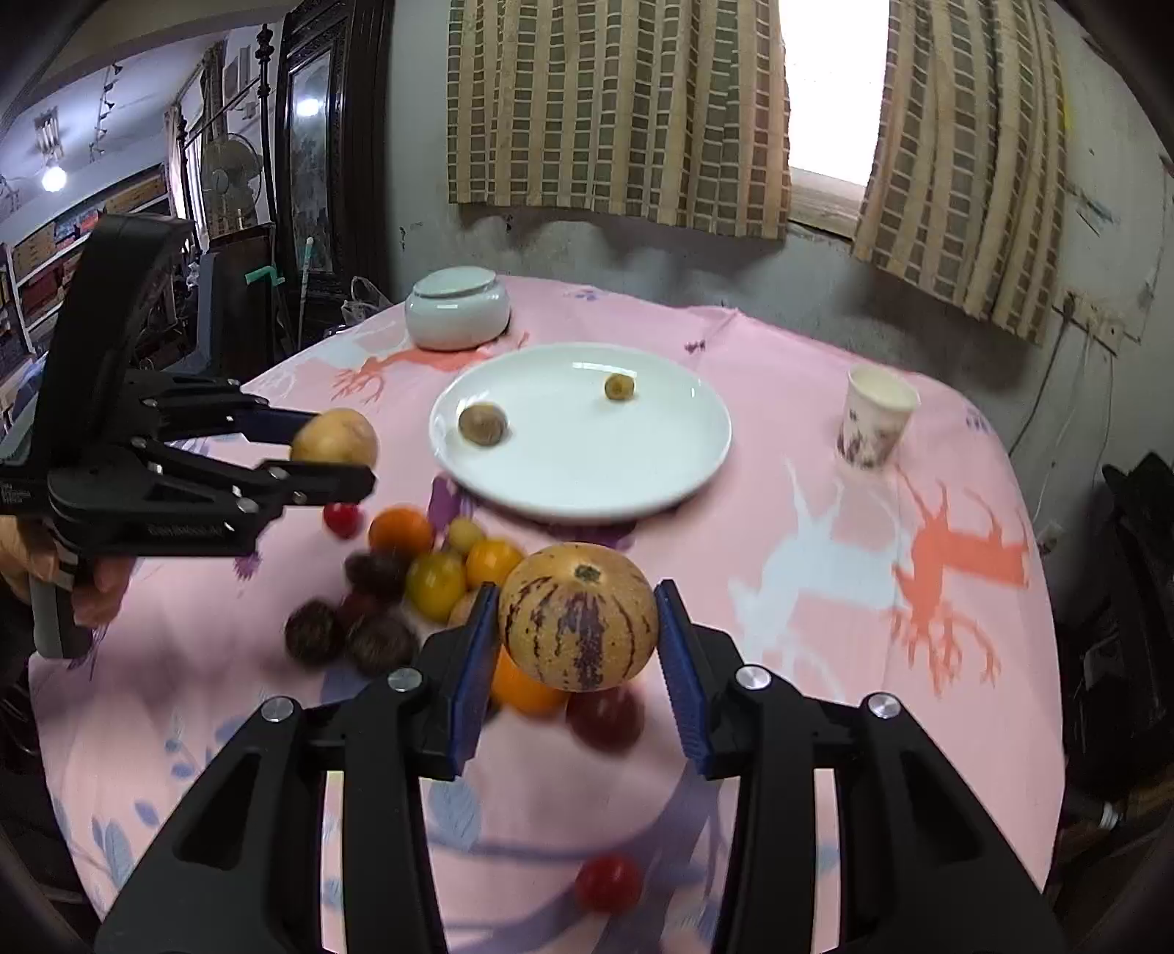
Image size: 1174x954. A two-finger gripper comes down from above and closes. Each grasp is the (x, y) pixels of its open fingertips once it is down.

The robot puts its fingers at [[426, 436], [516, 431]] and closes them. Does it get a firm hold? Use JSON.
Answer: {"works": true}

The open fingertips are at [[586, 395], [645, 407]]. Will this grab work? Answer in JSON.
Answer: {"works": false, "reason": "slips"}

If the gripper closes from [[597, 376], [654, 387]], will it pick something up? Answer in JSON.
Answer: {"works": false, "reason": "misses"}

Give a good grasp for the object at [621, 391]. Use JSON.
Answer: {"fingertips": [[595, 390], [643, 398]]}

